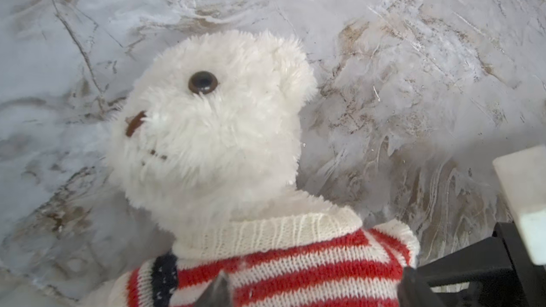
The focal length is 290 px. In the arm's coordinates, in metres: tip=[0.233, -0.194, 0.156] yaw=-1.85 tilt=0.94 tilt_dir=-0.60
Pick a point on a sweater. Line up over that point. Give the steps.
Sweater: pixel (313, 270)
Where the gripper would land: (269, 281)
Error right in the picture ≈ 0.019 m
Error up in the picture ≈ 0.004 m
Picture right, in the arm's axes = (cos(yaw), sin(yaw)) = (cos(-1.85), sin(-1.85)) = (-0.276, -0.961)
Picture up, in the arm's axes = (-sin(yaw), cos(yaw)) = (0.961, -0.276)
Move = error right × picture right + error up × picture up = 0.019 × (-0.276, -0.961) + 0.004 × (0.961, -0.276) = (-0.001, -0.019) m
Target = tip + move = (0.233, -0.194) + (-0.001, -0.019) = (0.232, -0.213) m
Length of the move = √((-0.001)² + (-0.019)²) = 0.019 m
Lined up already (within 0.02 m)? 0.019 < 0.02, so yes
